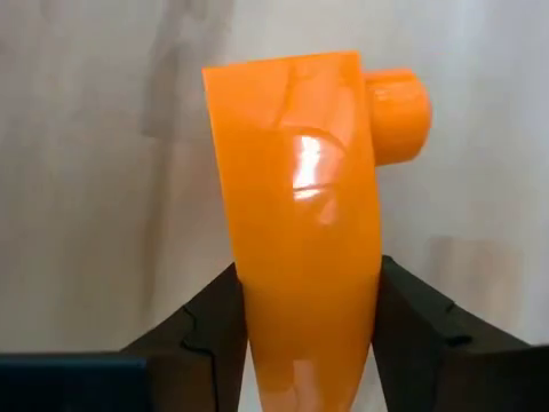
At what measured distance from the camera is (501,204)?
143 millimetres

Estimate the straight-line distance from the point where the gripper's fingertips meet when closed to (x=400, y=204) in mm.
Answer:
50

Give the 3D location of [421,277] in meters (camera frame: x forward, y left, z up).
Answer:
(0.139, -0.055, -0.027)

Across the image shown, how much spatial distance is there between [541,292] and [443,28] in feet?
0.362

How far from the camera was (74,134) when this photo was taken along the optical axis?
0.115m

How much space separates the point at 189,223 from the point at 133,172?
0.024 m

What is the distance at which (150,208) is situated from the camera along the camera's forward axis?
12.0cm

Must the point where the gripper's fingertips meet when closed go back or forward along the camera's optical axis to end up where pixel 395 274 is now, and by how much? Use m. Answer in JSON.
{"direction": "back", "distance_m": 0.021}

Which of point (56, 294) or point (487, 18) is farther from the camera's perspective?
point (487, 18)

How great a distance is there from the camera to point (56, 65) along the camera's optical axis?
113 millimetres

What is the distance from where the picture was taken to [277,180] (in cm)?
8.0

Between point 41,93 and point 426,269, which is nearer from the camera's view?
point 41,93

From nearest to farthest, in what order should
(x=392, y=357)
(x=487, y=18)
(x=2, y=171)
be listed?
(x=392, y=357), (x=2, y=171), (x=487, y=18)

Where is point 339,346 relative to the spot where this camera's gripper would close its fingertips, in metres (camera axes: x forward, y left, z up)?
(-0.022, -0.007, -0.013)

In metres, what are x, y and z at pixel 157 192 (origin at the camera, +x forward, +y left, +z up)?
(0.120, 0.038, 0.004)

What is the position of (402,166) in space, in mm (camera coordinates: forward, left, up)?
(135, -46, 14)

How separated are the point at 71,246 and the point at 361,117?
0.097 metres

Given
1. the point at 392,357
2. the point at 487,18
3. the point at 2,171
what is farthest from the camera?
the point at 487,18

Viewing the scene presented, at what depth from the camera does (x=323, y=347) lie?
3.45 inches

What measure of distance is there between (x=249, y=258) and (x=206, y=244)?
45mm

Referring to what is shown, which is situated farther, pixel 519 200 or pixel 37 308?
pixel 519 200

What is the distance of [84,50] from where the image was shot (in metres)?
0.114

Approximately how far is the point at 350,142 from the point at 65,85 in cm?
9.1

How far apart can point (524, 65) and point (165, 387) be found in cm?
16.4

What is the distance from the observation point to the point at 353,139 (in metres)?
0.081

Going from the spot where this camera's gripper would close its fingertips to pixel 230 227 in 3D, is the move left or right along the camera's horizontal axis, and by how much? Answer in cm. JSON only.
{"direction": "left", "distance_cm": 1.8}

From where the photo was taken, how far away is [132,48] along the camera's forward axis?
4.58 inches
